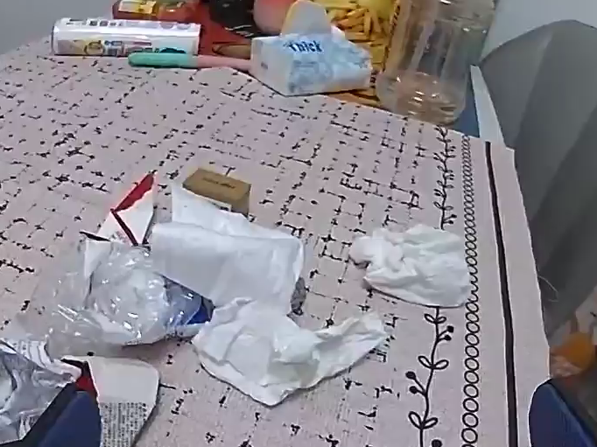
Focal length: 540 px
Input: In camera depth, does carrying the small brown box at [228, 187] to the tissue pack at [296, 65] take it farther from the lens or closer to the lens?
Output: farther
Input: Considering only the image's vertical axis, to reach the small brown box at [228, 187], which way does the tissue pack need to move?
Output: down
